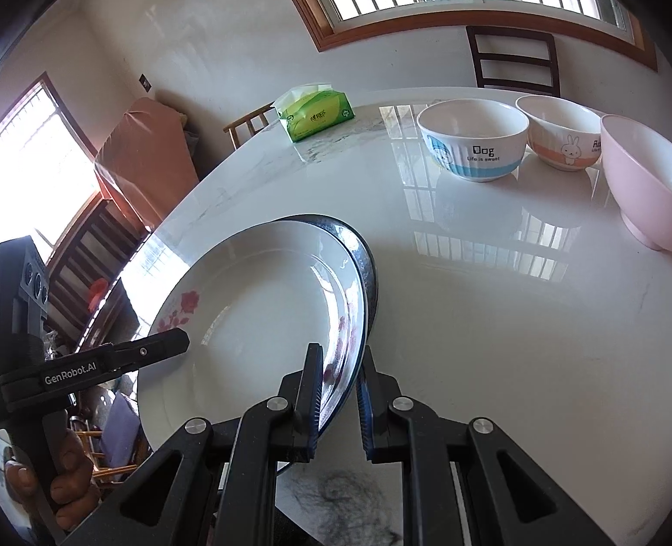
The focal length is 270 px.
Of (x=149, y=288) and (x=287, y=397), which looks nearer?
(x=287, y=397)

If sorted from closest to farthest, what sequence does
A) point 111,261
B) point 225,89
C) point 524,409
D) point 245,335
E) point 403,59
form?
1. point 524,409
2. point 245,335
3. point 403,59
4. point 225,89
5. point 111,261

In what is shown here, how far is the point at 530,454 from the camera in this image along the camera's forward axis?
3.53 inches

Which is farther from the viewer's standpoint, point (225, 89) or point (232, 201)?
point (225, 89)

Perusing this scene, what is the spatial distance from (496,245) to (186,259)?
0.385 m

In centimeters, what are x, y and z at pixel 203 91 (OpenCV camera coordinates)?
(-96.5, -134.4, 143.3)

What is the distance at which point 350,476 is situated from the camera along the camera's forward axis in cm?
12.1

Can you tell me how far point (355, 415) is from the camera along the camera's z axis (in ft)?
0.474

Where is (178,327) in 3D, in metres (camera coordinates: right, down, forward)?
(-0.128, 0.043, 0.186)

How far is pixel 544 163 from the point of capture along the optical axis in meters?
0.211

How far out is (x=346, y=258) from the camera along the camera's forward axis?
142mm

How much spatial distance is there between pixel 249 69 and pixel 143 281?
57.53 inches

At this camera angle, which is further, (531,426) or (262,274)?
(262,274)

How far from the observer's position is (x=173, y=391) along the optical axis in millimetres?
154

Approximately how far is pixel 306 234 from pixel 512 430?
17.5 cm

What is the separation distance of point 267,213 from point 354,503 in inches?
12.55

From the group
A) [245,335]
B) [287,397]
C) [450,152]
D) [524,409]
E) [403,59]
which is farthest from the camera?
[403,59]

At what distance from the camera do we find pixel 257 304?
0.186m

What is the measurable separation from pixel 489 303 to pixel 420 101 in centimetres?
44.6

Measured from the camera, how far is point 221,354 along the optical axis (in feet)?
0.576

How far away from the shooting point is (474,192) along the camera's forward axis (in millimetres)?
221

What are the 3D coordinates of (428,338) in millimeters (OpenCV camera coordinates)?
(59, 41, 159)

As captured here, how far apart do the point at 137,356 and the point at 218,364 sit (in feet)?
0.200
